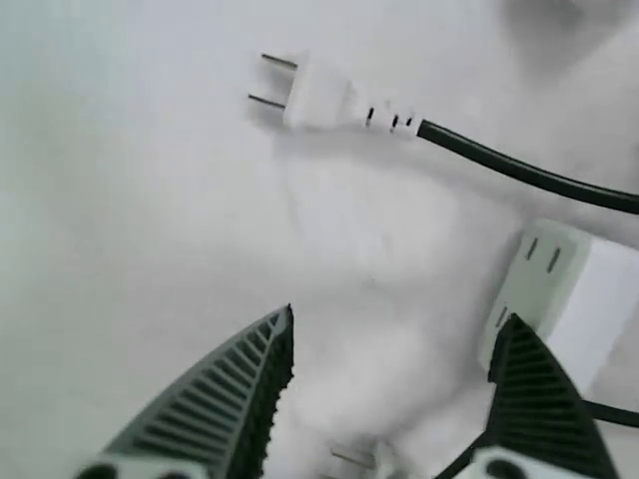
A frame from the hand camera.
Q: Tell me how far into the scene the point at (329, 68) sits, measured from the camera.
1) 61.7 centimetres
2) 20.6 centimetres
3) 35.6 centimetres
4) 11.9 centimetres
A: 4)
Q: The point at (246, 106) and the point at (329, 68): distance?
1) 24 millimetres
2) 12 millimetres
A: 1)
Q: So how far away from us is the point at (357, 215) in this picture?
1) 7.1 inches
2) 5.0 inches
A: 2)
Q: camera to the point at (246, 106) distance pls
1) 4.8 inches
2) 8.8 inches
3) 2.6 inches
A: 1)
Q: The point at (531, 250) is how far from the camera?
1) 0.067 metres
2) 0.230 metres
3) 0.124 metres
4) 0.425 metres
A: 3)
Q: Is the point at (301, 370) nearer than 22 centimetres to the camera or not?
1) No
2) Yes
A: 2)
